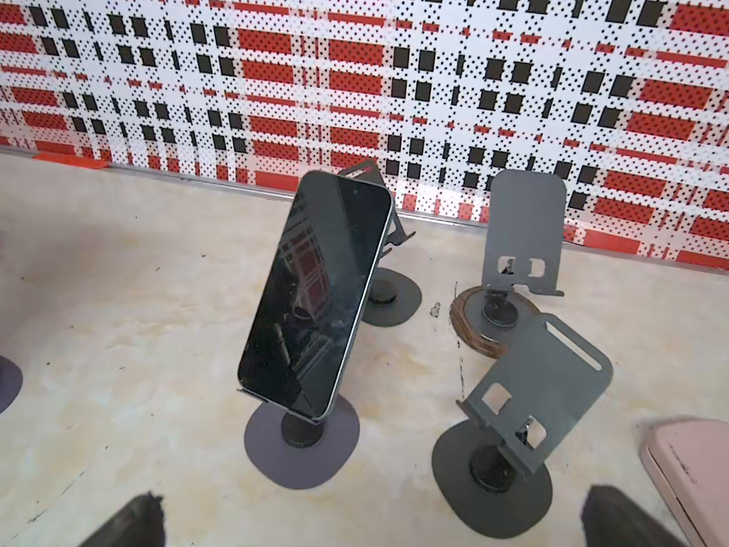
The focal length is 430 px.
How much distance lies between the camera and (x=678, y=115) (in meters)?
0.481

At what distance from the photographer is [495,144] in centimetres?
55.6

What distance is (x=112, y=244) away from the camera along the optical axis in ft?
1.642

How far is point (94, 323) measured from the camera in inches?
16.16

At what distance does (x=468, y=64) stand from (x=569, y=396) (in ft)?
1.275

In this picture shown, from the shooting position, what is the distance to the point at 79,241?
1.641 ft

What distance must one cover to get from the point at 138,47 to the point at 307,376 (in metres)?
0.525

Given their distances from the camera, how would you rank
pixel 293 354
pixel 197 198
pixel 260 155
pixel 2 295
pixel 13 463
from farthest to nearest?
pixel 260 155 > pixel 197 198 > pixel 2 295 > pixel 13 463 > pixel 293 354

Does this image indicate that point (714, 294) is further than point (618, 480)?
Yes

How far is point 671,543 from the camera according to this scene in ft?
0.236

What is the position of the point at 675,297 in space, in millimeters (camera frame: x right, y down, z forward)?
(347, 25, 474)

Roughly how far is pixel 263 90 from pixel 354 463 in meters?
0.462

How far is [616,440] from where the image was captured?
339 mm

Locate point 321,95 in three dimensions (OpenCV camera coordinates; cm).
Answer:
(-5.4, -21.7, 56.9)

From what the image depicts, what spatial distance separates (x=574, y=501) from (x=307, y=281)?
0.778 ft

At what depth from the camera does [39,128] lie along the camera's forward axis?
2.234 ft

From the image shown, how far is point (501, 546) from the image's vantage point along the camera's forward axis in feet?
0.916

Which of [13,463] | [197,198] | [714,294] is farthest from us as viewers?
[197,198]

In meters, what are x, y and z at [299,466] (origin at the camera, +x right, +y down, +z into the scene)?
(-0.047, 0.131, 0.314)

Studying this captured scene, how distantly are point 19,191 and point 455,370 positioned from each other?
0.592m

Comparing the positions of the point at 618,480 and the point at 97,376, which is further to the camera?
the point at 97,376

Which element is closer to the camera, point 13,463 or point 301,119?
point 13,463

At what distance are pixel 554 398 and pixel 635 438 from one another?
139mm
